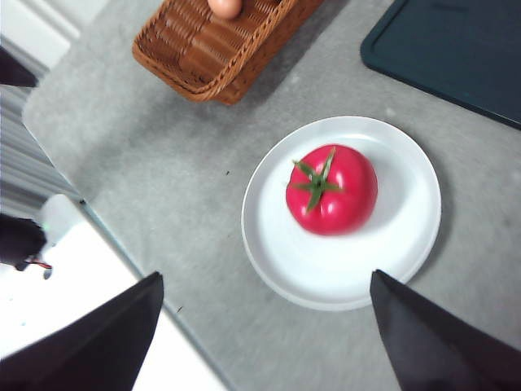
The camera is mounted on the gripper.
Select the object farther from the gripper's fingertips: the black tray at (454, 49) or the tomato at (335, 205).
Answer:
black tray
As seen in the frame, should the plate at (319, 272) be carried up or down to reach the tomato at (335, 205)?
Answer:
up
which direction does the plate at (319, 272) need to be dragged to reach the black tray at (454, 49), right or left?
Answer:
right
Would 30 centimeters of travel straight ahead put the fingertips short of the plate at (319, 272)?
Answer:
no
